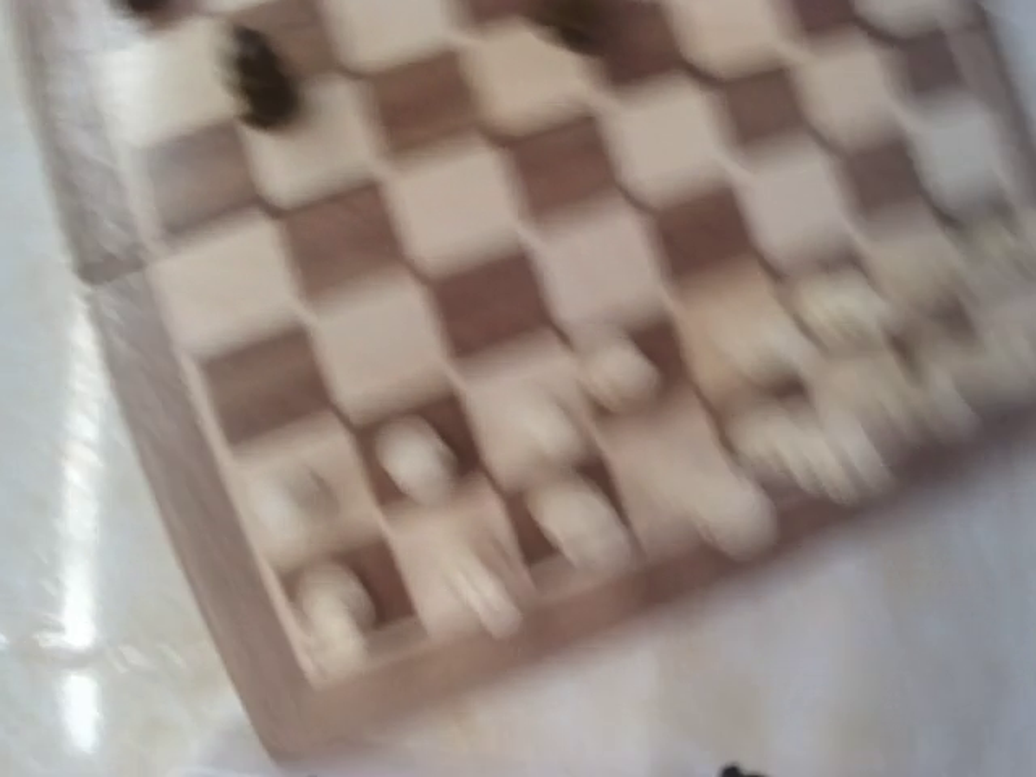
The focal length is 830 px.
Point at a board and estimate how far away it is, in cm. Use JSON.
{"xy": [497, 352], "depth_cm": 21.6}
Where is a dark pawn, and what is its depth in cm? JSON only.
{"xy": [267, 93], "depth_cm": 19.4}
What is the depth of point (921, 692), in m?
0.260
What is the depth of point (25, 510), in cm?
22.4
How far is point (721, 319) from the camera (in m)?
0.223
